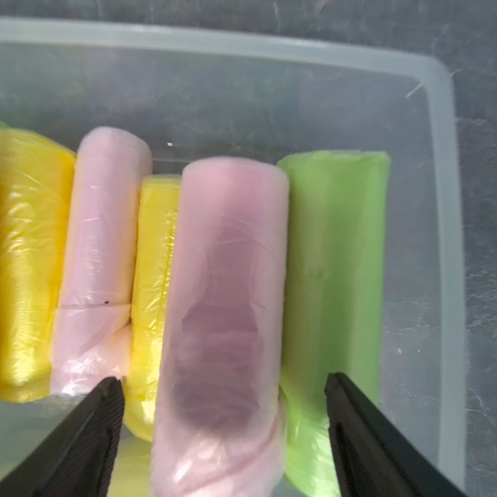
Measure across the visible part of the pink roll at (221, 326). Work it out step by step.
True size: about 5.0 cm
Edge pixels: (166, 326), (281, 328)
Apparent size = sqrt((281 - 166)^2 + (328 - 326)^2) = 115 px
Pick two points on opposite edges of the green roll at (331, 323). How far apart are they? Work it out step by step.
True size: about 4.5 cm
Edge pixels: (283, 323), (381, 323)
Apparent size = 381 - 283 = 98 px
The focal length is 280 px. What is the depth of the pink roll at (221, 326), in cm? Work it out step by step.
Distance = focal length * true size / apparent size = 280 * 5.0 / 115 = 12.2 cm
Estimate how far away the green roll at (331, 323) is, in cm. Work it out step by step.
Distance = focal length * true size / apparent size = 280 * 4.5 / 98 = 12.9 cm
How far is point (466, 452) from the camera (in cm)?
21.0
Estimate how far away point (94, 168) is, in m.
0.162
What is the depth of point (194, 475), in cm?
11.1
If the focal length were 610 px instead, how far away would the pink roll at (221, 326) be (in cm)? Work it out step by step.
Distance = focal length * true size / apparent size = 610 * 5.0 / 115 = 26.5 cm
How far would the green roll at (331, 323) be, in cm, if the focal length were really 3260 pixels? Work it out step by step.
Distance = focal length * true size / apparent size = 3260 * 4.5 / 98 = 149.7 cm
